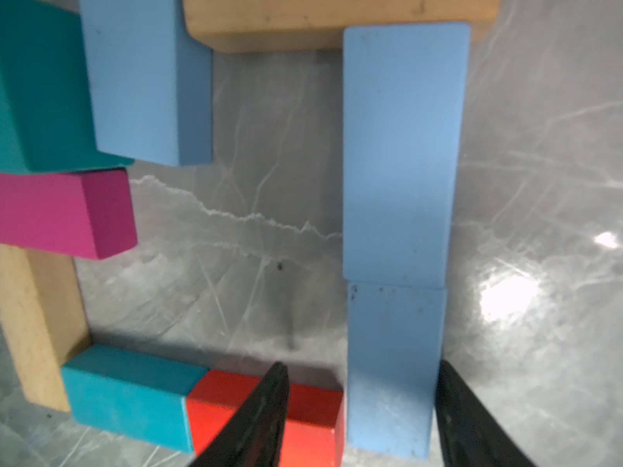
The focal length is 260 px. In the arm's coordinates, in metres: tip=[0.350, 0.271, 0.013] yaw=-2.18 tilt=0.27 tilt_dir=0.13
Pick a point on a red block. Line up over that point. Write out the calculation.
Red block: at (315, 417)
Where the gripper would land: (360, 381)
Error right in the image ≈ -0.015 m
Error up in the image ≈ -0.012 m
Image right, in the arm's axes = (cos(yaw), sin(yaw)) = (cos(-2.18), sin(-2.18)) = (-0.572, -0.820)
Image up, in the arm's axes = (-sin(yaw), cos(yaw)) = (0.820, -0.572)
Move = error right × image right + error up × image up = -0.015 × (-0.572, -0.820) + (-0.012) × (0.820, -0.572) = (-0.001, 0.019) m
Goal = tip + move = (0.350, 0.271) + (-0.001, 0.019) = (0.349, 0.290) m
Distance to move = √((-0.001)² + 0.019²) = 0.019 m
Already lined up (within 0.02 m)? 0.019 < 0.02, so yes
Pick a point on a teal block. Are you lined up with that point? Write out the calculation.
Teal block: at (130, 388)
Where the gripper would land: (360, 381)
Error right in the image ≈ -0.088 m
Error up in the image ≈ -0.007 m
Image right, in the arm's axes = (cos(yaw), sin(yaw)) = (cos(-2.18), sin(-2.18)) = (-0.572, -0.820)
Image up, in the arm's axes = (-sin(yaw), cos(yaw)) = (0.820, -0.572)
Move = error right × image right + error up × image up = -0.088 × (-0.572, -0.820) + (-0.007) × (0.820, -0.572) = (0.045, 0.076) m
Goal = tip + move = (0.350, 0.271) + (0.045, 0.076) = (0.395, 0.347) m
Distance to move = √(0.045² + 0.076²) = 0.088 m
Lined up (within 0.02 m)? 0.088 ≥ 0.02, so no
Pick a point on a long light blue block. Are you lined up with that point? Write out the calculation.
Long light blue block: at (402, 162)
Where the gripper would land: (360, 381)
Error right in the image ≈ 0.011 m
Error up in the image ≈ 0.072 m
Image right, in the arm's axes = (cos(yaw), sin(yaw)) = (cos(-2.18), sin(-2.18)) = (-0.572, -0.820)
Image up, in the arm's axes = (-sin(yaw), cos(yaw)) = (0.820, -0.572)
Move = error right × image right + error up × image up = 0.011 × (-0.572, -0.820) + 0.072 × (0.820, -0.572) = (0.053, -0.050) m
Goal = tip + move = (0.350, 0.271) + (0.053, -0.050) = (0.403, 0.221) m
Distance to move = √(0.053² + (-0.050)²) = 0.073 m
Lined up (within 0.02 m)? 0.073 ≥ 0.02, so no
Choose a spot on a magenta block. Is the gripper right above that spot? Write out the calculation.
Magenta block: at (48, 211)
Where the gripper would land: (360, 381)
Error right in the image ≈ -0.104 m
Error up in the image ≈ 0.057 m
Image right, in the arm's axes = (cos(yaw), sin(yaw)) = (cos(-2.18), sin(-2.18)) = (-0.572, -0.820)
Image up, in the arm's axes = (-sin(yaw), cos(yaw)) = (0.820, -0.572)
Move = error right × image right + error up × image up = -0.104 × (-0.572, -0.820) + 0.057 × (0.820, -0.572) = (0.106, 0.053) m
Goal = tip + move = (0.350, 0.271) + (0.106, 0.053) = (0.456, 0.324) m
Distance to move = √(0.106² + 0.053²) = 0.119 m
Lined up (within 0.02 m)? 0.119 ≥ 0.02, so no
